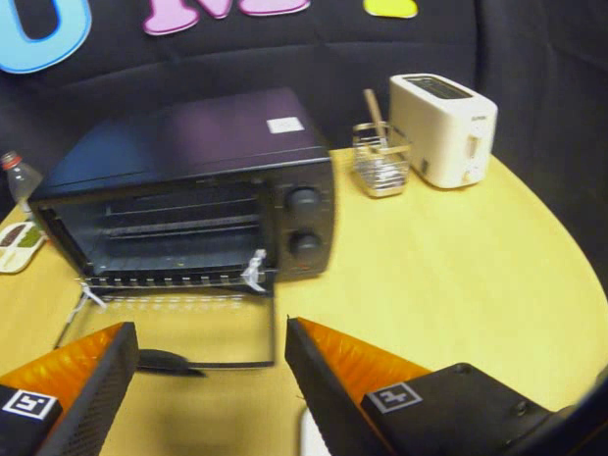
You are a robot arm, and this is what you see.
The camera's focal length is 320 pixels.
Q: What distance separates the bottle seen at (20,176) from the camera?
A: about 33.9 centimetres
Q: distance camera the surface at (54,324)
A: about 34.6 centimetres
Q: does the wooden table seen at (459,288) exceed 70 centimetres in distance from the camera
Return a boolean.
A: false
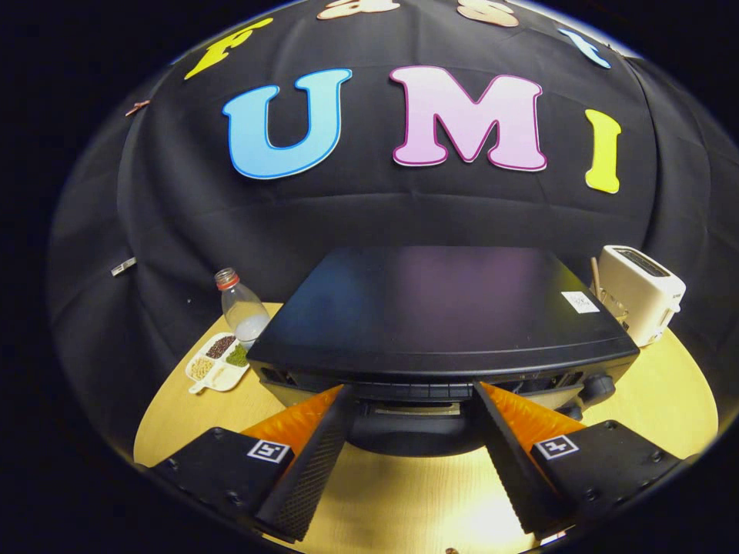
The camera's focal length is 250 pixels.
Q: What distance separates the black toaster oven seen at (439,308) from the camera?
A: about 20.8 centimetres
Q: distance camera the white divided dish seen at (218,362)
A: about 43.0 centimetres
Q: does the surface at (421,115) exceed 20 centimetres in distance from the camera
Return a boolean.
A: true
